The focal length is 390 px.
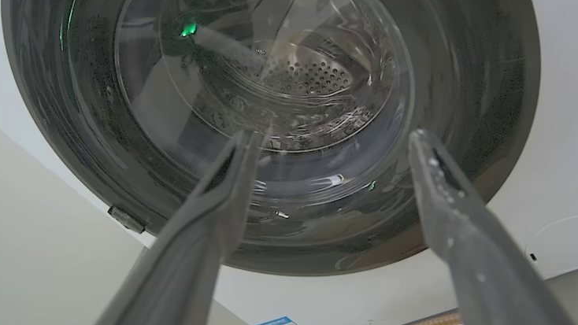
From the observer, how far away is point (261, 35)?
402mm

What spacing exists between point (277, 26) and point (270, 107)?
105 mm

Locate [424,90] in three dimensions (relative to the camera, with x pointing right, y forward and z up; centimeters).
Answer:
(12.6, 34.8, 6.7)

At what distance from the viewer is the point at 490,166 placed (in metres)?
0.362

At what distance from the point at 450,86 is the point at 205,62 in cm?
26.3

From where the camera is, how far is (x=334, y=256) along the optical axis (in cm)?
50.0

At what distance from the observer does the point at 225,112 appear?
476 millimetres

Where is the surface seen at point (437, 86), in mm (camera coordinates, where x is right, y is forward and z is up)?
(135, 340, 70)

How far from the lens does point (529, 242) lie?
0.496m

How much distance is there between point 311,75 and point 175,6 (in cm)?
15.5

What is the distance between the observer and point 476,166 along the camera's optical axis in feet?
1.205

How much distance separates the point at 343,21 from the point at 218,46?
139 millimetres

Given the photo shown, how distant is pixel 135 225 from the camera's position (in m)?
0.496

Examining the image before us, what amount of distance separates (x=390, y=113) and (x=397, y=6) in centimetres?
13.0

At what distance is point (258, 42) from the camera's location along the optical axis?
1.340 ft

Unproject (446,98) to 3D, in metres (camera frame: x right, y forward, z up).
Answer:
(0.144, 0.343, 0.059)

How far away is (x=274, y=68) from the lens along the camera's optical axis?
1.408 ft

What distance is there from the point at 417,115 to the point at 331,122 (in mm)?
118
